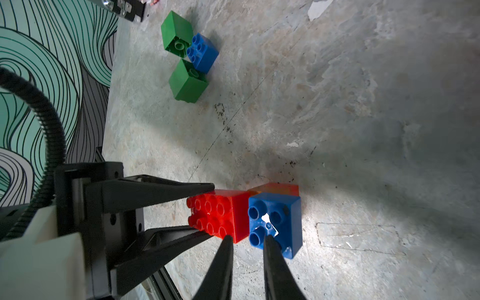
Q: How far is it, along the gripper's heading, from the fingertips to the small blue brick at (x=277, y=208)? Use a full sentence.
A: The fingertips would draw level with the small blue brick at (x=277, y=208) after a forward move of 0.014m.
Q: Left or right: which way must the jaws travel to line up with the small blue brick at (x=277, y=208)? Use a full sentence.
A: The lateral correction needed for the small blue brick at (x=277, y=208) is to the right.
